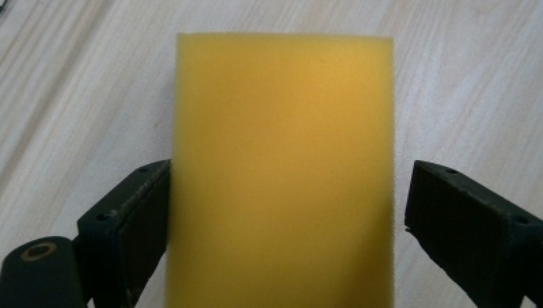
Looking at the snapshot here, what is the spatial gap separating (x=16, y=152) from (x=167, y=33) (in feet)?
0.26

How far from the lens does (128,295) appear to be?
0.06m

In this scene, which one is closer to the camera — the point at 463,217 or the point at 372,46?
the point at 463,217

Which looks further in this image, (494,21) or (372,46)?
(494,21)

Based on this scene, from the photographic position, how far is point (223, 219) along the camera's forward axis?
0.07 metres

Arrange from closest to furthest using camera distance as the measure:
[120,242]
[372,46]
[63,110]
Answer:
[120,242] < [372,46] < [63,110]

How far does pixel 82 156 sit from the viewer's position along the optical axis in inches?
4.70

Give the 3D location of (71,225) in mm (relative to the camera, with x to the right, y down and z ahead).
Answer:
(-81, 29, 117)

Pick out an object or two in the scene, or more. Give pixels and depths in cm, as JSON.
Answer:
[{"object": "yellow sponge", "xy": [281, 177], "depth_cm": 7.5}]

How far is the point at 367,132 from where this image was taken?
7.8cm

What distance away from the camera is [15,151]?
119 millimetres

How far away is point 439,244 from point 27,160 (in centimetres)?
15.3

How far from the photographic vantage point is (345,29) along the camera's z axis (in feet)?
0.42

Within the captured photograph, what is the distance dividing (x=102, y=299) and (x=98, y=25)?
0.11 metres

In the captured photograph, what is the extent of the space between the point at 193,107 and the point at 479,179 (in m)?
0.12

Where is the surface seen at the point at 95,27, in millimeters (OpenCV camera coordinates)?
(-75, -54, 124)

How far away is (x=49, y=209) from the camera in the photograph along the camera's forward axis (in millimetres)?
117

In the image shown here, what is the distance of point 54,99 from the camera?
0.12 meters
